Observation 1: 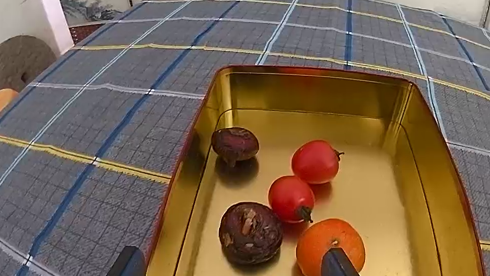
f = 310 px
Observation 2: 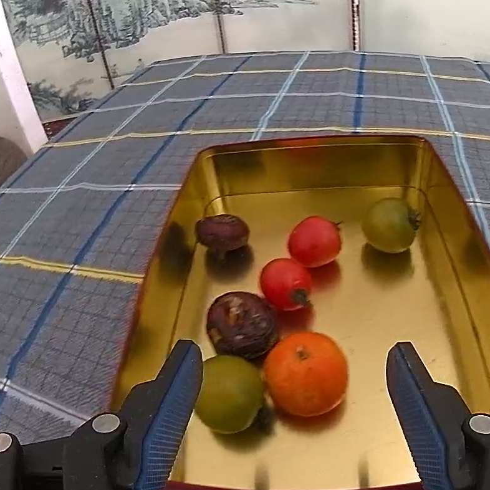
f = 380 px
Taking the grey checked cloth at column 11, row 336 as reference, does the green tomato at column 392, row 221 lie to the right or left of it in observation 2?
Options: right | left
right
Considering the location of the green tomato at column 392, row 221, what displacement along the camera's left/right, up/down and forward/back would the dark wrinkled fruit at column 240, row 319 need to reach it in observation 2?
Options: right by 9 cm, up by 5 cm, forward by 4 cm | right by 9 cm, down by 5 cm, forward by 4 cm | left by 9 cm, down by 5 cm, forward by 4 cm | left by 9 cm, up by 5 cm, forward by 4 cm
right by 9 cm, up by 5 cm, forward by 4 cm
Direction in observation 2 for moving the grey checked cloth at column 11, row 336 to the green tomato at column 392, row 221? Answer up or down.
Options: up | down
up
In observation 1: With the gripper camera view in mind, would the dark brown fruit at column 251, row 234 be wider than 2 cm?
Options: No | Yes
Yes
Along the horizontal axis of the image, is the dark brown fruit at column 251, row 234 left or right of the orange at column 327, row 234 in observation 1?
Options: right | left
left
